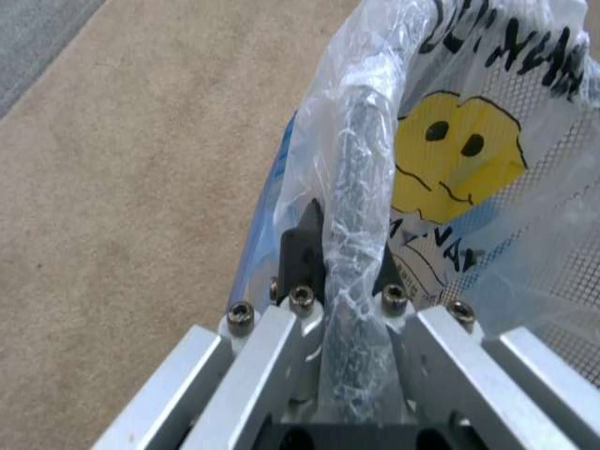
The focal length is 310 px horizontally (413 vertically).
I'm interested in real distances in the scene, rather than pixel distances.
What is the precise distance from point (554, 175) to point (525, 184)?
14mm

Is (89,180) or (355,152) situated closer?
(355,152)

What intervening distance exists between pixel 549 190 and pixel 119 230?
502 millimetres

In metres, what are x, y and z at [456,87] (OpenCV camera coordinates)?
(0.083, -0.056, 0.164)

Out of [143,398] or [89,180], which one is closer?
[143,398]

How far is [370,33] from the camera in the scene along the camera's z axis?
0.11 metres

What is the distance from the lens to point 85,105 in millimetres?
541

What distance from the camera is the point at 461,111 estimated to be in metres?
0.17

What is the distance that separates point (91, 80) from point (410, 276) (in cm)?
62.4

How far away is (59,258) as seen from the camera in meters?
0.43

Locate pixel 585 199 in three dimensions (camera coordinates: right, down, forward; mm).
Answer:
(159, -12, 171)

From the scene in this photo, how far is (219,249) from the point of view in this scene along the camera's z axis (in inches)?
17.96

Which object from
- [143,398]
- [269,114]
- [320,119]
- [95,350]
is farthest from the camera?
[269,114]

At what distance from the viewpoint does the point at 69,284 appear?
414mm

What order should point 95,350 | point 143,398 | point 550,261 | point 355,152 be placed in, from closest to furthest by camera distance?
point 143,398 → point 355,152 → point 550,261 → point 95,350

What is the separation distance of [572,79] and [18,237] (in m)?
0.61

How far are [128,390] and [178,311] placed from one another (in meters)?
0.09

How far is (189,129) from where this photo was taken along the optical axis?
53.9 cm

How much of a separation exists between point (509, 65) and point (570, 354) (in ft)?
0.47

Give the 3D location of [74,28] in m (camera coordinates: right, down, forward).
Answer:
(-0.468, -0.307, 0.620)

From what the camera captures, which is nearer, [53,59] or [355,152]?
[355,152]

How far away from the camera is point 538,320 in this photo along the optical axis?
0.659ft

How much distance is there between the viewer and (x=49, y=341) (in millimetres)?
383
